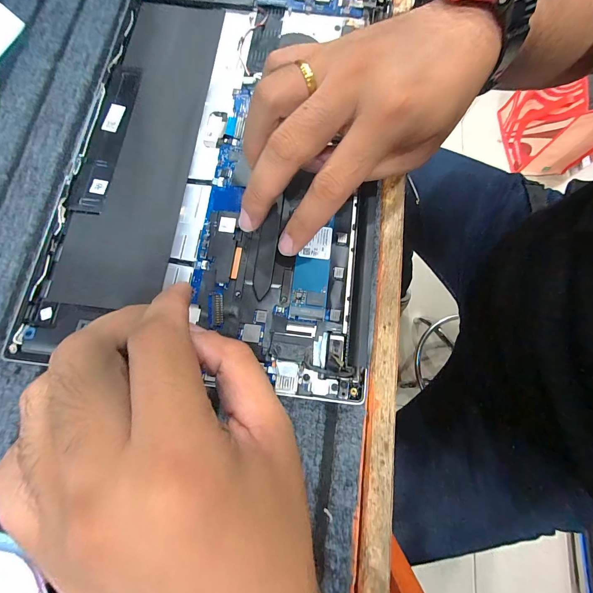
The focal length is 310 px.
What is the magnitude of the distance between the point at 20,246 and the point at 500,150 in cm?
145.0

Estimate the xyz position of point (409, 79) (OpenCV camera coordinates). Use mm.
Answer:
(53, -101, 136)

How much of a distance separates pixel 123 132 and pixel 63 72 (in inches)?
3.60

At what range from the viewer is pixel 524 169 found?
3.396ft

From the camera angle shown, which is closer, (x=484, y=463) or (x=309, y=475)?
(x=309, y=475)

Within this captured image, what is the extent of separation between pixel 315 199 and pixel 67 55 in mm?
263

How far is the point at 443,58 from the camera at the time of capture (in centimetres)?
14.2

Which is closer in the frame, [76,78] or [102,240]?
[102,240]

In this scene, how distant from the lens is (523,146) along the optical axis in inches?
39.83

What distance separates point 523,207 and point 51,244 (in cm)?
54.9

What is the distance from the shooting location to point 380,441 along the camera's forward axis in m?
0.191

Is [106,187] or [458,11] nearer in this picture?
[458,11]

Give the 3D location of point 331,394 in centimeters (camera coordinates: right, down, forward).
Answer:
(2.0, 5.6, 17.9)

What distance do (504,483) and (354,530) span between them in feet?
0.992

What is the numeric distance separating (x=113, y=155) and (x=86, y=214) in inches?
1.89

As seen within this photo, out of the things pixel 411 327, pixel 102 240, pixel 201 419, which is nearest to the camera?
pixel 201 419

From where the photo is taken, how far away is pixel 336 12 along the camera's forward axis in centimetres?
23.9

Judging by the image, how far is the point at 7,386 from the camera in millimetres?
194

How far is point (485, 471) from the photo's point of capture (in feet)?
1.225

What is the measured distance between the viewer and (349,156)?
0.475 ft

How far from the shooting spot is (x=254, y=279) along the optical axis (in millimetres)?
193

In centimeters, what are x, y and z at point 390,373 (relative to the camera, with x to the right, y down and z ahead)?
(6.1, 4.9, 19.8)

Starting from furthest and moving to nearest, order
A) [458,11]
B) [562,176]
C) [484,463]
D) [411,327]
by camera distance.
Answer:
[562,176] → [411,327] → [484,463] → [458,11]
